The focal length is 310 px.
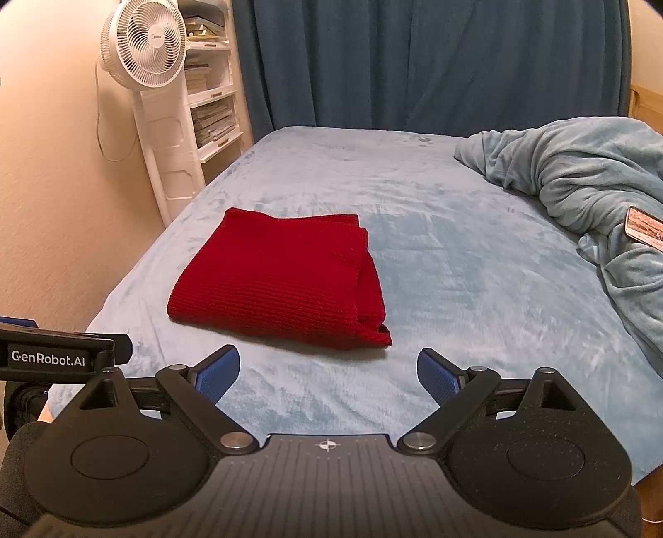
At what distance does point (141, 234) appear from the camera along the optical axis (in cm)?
108.8

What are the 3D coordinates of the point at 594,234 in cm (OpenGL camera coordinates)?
(65.0, 11.1, -54.7)

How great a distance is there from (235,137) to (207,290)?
1181mm

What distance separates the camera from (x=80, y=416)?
53mm

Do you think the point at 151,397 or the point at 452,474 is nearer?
the point at 452,474

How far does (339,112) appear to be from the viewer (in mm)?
1317

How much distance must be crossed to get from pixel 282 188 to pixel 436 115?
0.92 meters

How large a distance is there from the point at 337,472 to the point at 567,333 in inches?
21.02

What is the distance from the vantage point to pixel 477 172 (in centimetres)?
94.8

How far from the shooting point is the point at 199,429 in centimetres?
6.0

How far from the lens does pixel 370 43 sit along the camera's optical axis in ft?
3.51

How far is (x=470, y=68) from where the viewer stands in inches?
41.44

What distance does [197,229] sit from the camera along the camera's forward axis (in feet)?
2.16

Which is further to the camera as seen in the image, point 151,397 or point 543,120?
point 543,120

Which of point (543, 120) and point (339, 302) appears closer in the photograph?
point (339, 302)

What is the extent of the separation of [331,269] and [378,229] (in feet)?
0.84

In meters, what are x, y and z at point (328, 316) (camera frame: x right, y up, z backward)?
(0.001, -0.044, -0.367)

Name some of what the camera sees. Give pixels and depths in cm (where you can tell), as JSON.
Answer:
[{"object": "white standing fan", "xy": [145, 54], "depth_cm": 58.6}, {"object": "shelf", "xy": [213, 107], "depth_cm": 115.0}, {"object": "phone", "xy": [646, 231]}, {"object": "bunched light blue blanket", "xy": [580, 181], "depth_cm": 54.2}]
